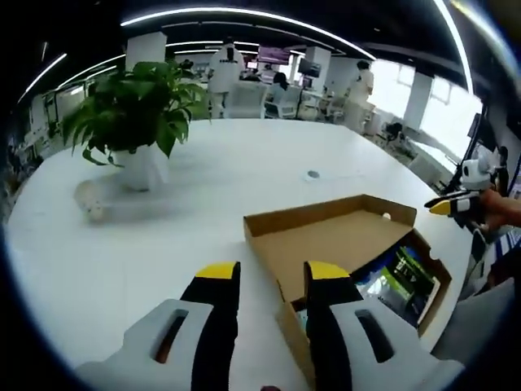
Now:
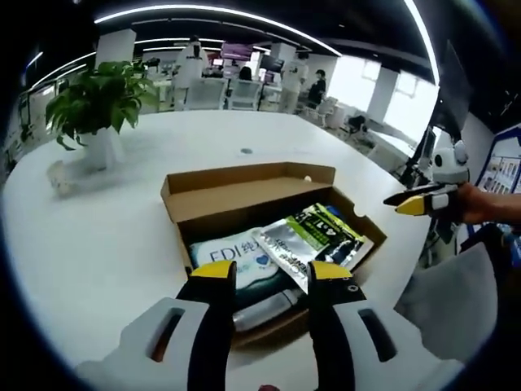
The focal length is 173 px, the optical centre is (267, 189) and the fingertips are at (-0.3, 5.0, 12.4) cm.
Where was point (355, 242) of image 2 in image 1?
[430, 286]
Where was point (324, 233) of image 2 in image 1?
[409, 280]
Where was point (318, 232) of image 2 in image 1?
[405, 280]
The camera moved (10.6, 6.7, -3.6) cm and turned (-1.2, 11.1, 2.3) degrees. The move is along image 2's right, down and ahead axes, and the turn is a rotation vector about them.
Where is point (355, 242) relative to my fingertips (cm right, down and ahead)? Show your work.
Same point in image 1: (430, 286)
Lens distortion: too large to triangulate
Depth by eye ≈ 25.1 cm
Right of the camera ≈ 14.5 cm
Down from the camera ≈ 8.7 cm
From the fingertips = (right, down, depth) - fingertips = (14.5, 8.7, 25.1) - (-0.3, 5.0, 12.4) = (14.8, 3.7, 12.7) cm
Would the fingertips close on that exact spot? no
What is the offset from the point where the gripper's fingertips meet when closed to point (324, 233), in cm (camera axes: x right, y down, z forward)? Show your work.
Same point in image 1: (409, 280)
Lens distortion: too large to triangulate
Depth by eye ≈ 25.9 cm
Right of the camera ≈ 9.0 cm
Down from the camera ≈ 6.9 cm
From the fingertips = (right, down, depth) - fingertips = (9.0, 6.9, 25.9) - (-0.3, 5.0, 12.4) = (9.3, 1.9, 13.5) cm
Would the fingertips close on that exact spot? no
